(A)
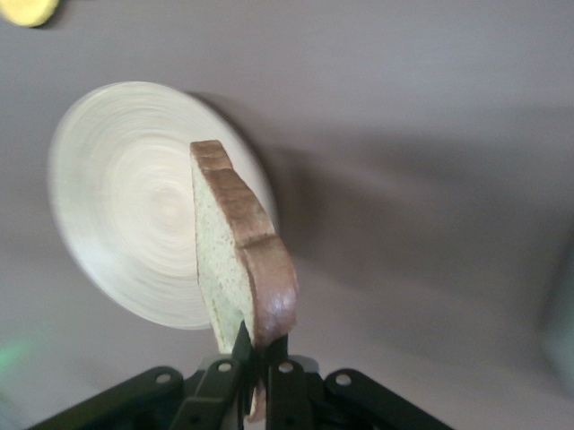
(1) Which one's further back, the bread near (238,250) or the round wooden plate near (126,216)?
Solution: the round wooden plate
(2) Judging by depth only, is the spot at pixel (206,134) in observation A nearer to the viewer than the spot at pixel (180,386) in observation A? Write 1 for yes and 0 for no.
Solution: 0
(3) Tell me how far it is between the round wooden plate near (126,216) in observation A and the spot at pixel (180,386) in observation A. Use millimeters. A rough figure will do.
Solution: 388 mm
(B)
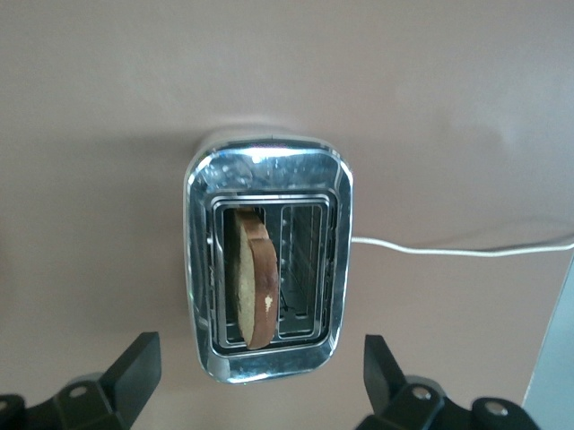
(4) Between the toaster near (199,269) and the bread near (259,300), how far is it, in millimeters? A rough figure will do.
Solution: 72 mm
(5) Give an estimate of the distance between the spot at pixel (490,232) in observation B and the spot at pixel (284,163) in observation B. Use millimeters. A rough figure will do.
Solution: 460 mm
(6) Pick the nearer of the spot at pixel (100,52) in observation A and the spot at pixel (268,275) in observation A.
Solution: the spot at pixel (268,275) in observation A
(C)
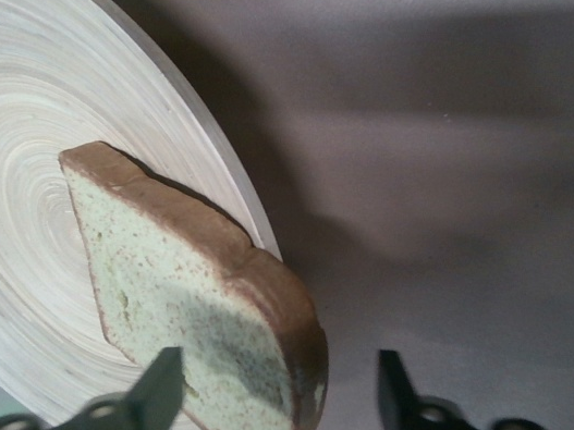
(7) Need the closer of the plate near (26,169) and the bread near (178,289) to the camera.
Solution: the bread
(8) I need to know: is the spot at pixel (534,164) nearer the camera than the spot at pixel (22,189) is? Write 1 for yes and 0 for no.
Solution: 1
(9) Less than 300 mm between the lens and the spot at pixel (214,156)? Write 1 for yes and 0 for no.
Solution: 1
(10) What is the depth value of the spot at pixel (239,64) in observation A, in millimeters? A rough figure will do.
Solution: 361 mm
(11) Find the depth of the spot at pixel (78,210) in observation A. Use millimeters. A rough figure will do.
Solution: 454 mm
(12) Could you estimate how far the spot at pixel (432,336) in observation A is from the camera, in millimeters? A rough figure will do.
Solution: 382 mm
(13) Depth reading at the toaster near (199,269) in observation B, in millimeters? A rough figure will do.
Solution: 308 mm
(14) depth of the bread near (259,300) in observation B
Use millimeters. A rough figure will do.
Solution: 268 mm
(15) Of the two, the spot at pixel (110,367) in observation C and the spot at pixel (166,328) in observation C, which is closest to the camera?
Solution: the spot at pixel (166,328) in observation C
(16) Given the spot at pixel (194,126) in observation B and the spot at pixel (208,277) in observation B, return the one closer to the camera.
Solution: the spot at pixel (208,277) in observation B
